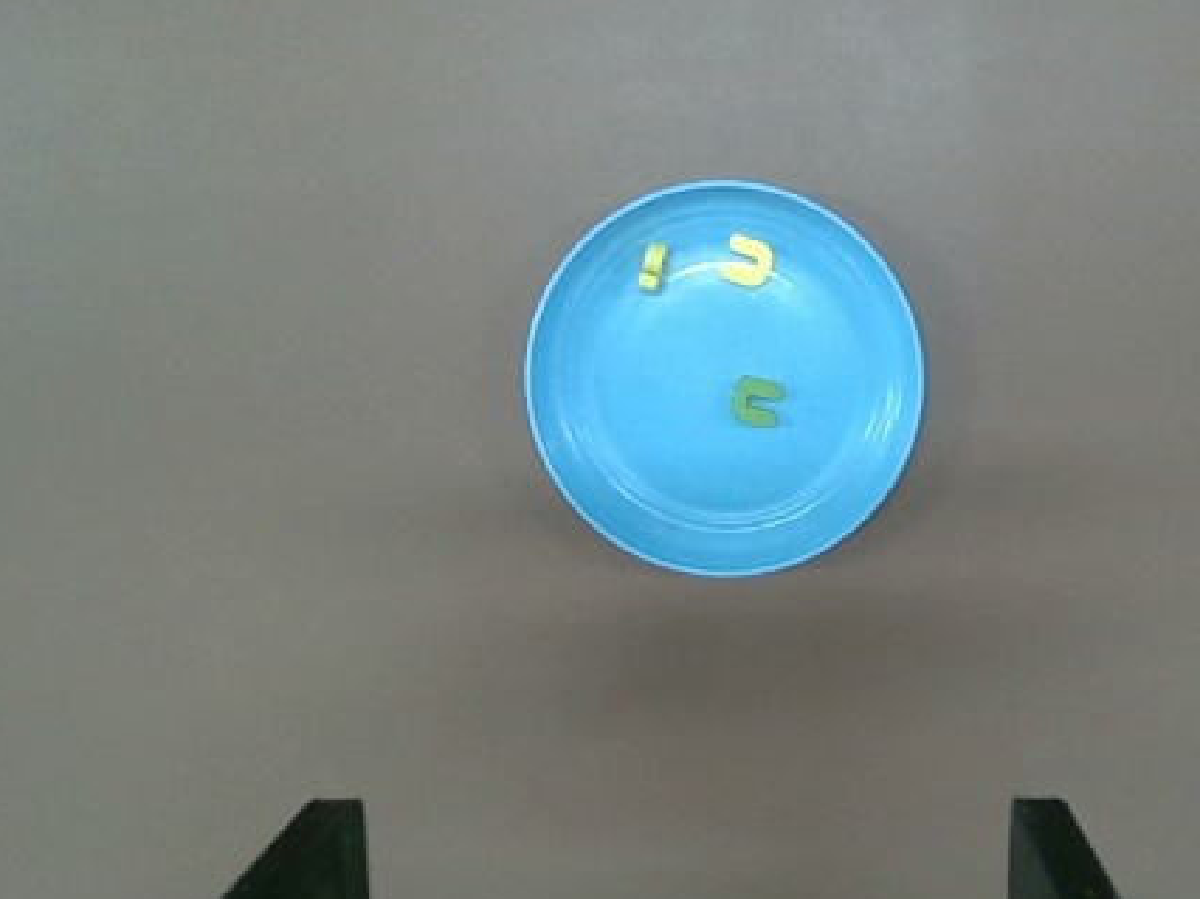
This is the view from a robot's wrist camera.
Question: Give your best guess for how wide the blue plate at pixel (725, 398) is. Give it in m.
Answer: 0.196m

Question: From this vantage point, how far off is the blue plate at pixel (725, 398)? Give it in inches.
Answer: 22.1in

